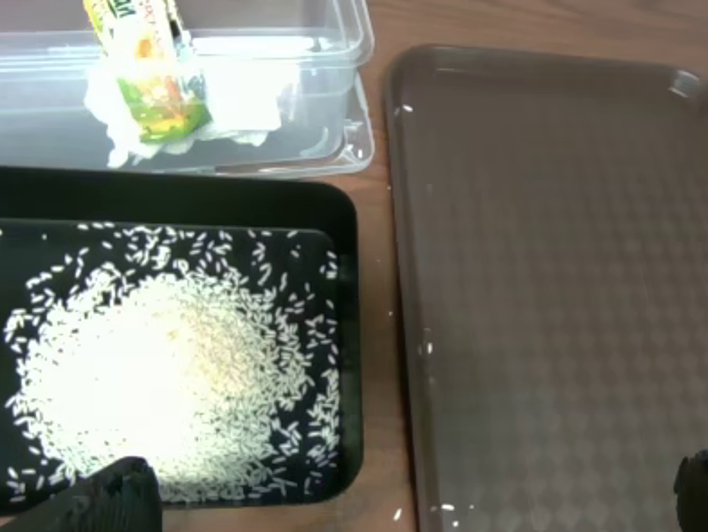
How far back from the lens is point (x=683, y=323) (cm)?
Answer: 38.0 cm
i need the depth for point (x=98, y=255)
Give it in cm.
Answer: 36.9 cm
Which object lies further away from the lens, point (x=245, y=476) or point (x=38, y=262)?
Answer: point (x=38, y=262)
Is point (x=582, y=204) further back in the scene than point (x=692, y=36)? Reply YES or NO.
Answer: NO
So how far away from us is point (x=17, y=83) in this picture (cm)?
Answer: 31.3 cm
